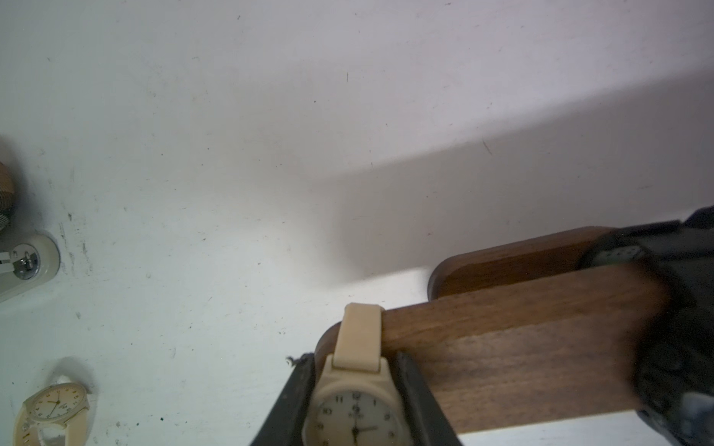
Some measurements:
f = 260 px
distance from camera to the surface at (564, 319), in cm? roughly 8.6 centimeters
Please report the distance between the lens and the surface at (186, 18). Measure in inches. roughly 7.6 inches
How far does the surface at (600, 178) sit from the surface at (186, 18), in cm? roughly 30.6 centimeters
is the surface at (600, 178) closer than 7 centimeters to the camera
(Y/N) N
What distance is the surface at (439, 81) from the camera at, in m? roughly 0.170 meters
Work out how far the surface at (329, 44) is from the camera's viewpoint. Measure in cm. roughly 17.9 centimeters
